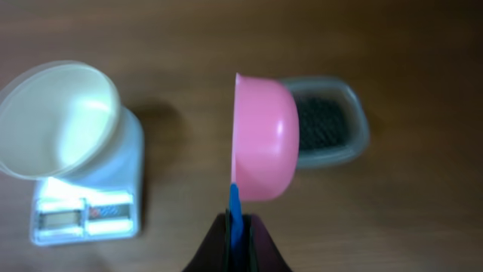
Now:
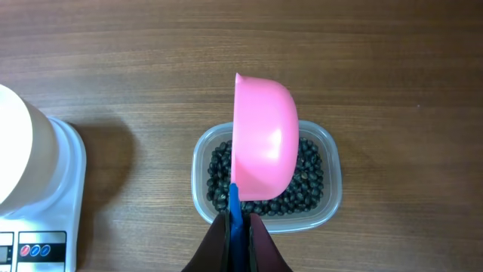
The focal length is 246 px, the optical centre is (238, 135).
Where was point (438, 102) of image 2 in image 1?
[426, 76]
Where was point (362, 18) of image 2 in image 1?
[357, 20]
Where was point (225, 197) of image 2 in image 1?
hidden
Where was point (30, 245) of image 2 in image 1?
[99, 208]
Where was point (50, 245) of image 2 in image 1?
[117, 206]
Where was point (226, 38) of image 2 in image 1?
[251, 38]
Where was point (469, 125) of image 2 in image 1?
[452, 91]
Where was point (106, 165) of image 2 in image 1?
[159, 140]
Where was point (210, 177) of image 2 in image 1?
hidden
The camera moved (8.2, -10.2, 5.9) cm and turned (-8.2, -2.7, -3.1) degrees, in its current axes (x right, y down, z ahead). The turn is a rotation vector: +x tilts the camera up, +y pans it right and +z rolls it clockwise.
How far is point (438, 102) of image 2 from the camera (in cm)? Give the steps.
Match in image 1: (426, 76)
Lens distortion: small
Corrected for the turn = (426, 76) rotated by (8.2, 2.7, 3.1) degrees = (458, 46)
Disparity in y = 46 - 102 = -56 px
Pixels from centre = 46 - 135 = -89 px
Depth = (focal length * move down - pixels from centre * move ahead) / disparity = (246 * (-10.2) - (-89) * 5.9) / (-56) = (-2509.2 - (-525.1)) / (-56) = -1984.1 / (-56) = 35.4 cm
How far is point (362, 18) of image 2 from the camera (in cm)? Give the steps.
Match in image 1: (357, 20)
Lens distortion: small
Corrected for the turn = (357, 20) rotated by (8.2, 2.7, 3.1) degrees = (390, -22)
Disparity in y = -22 - 18 = -40 px
Pixels from centre = -22 - 135 = -157 px
Depth = (focal length * move down - pixels from centre * move ahead) / disparity = (246 * (-10.2) - (-157) * 5.9) / (-40) = (-2509.2 - (-926.3)) / (-40) = -1582.9 / (-40) = 39.6 cm
